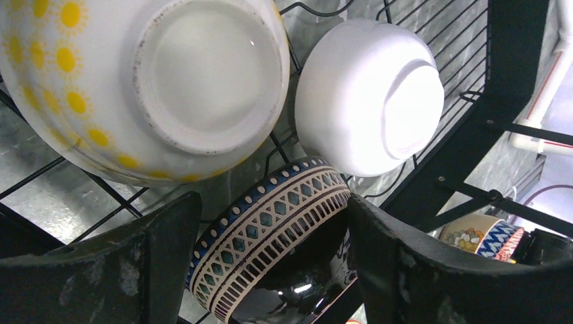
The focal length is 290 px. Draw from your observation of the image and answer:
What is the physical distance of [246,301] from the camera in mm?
121

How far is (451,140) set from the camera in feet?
1.105

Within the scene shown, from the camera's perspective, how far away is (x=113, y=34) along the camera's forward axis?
8.3cm

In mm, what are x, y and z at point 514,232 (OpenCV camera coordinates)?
(326, 98, 410)

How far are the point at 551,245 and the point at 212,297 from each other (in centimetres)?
61.7

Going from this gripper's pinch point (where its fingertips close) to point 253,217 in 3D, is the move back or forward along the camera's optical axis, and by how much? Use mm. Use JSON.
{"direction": "back", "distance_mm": 29}

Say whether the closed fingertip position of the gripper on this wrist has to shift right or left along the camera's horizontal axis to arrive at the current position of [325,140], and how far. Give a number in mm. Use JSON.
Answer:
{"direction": "right", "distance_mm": 32}

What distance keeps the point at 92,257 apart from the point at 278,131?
16.4cm

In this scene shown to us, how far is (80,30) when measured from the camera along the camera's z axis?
8.3 centimetres

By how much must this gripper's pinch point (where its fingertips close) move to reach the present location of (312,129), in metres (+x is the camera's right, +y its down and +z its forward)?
(0.024, -0.040, 0.044)

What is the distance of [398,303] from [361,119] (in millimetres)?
113

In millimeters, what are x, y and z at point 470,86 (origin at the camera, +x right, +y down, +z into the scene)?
(236, -99, 368)

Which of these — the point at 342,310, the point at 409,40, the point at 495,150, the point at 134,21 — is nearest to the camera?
the point at 134,21

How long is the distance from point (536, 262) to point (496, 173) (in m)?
0.164

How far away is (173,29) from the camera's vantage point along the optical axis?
8.7 cm

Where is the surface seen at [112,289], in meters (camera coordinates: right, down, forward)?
(-0.043, 0.031, 0.072)

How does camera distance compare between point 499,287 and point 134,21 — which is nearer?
point 499,287

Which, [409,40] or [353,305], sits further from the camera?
[353,305]

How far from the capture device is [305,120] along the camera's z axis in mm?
194

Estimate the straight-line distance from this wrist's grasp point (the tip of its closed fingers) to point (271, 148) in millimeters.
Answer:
78

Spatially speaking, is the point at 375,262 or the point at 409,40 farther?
the point at 409,40

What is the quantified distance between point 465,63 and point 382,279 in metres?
0.346

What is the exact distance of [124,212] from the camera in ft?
0.569

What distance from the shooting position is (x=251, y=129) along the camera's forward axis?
0.363 ft

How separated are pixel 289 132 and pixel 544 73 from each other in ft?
1.821

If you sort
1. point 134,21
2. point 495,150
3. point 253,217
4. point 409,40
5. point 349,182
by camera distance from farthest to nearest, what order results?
point 495,150 > point 349,182 > point 409,40 > point 253,217 > point 134,21

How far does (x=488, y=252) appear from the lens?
40.6 cm
